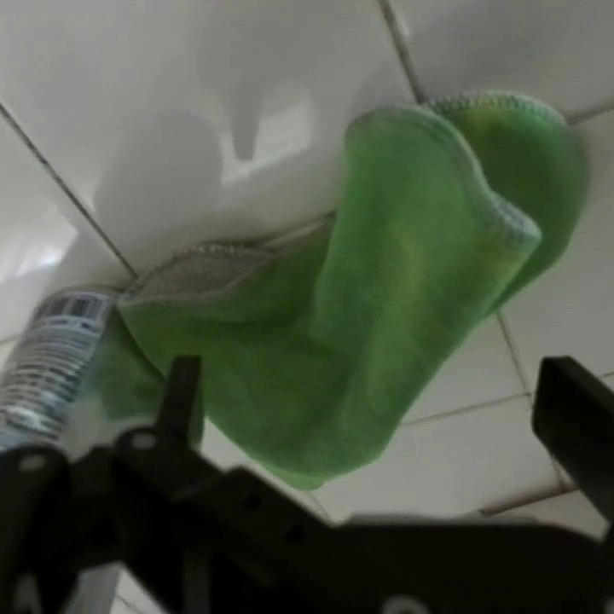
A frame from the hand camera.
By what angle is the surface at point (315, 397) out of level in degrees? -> 43 degrees.
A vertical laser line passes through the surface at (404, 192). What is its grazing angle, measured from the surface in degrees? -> 29 degrees.
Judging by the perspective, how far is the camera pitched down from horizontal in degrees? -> 49 degrees.
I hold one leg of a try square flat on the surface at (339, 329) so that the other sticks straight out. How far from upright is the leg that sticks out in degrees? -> 40 degrees.
